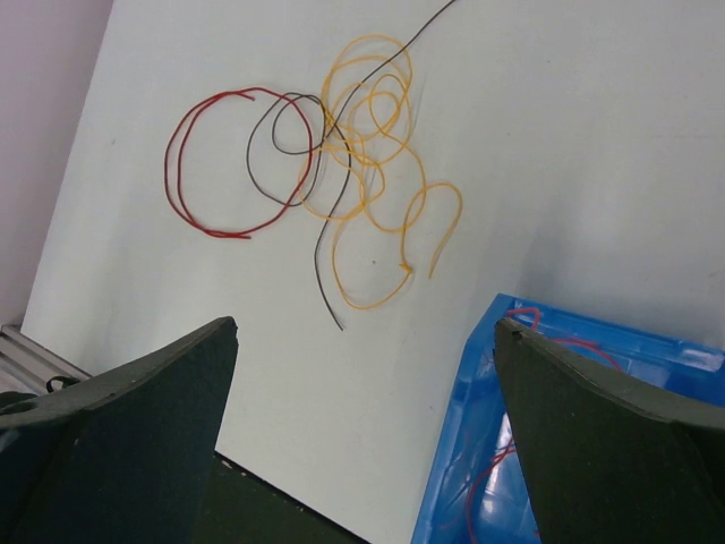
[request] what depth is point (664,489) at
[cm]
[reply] about 6.4 cm
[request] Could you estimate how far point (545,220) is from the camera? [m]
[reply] about 0.365 m
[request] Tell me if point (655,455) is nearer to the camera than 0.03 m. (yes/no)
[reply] no
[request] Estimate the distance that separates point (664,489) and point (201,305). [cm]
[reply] about 52.1 cm
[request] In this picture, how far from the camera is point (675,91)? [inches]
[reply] about 13.2 in
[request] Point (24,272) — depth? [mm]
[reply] about 718 mm
